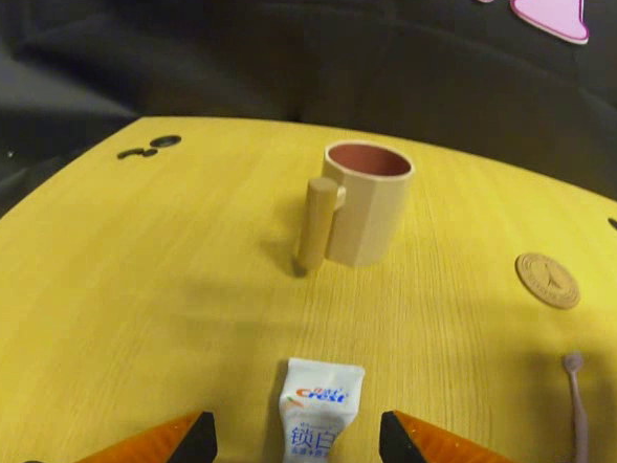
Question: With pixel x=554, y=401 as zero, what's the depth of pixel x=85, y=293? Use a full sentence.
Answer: Behind pixel x=554, y=401, at a greater camera distance, sits pixel x=85, y=293, by 5.9 cm.

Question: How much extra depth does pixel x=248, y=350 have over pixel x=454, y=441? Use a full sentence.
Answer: How much farther pixel x=248, y=350 is than pixel x=454, y=441 from the camera: 11.6 cm.

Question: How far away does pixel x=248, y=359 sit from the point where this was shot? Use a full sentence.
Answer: By my estimate, pixel x=248, y=359 is 20.5 cm from the camera.

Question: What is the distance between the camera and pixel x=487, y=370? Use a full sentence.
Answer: By my estimate, pixel x=487, y=370 is 20.5 cm from the camera.

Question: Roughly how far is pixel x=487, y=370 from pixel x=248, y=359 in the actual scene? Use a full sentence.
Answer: A string stretched from pixel x=487, y=370 to pixel x=248, y=359 would measure 17.7 cm.

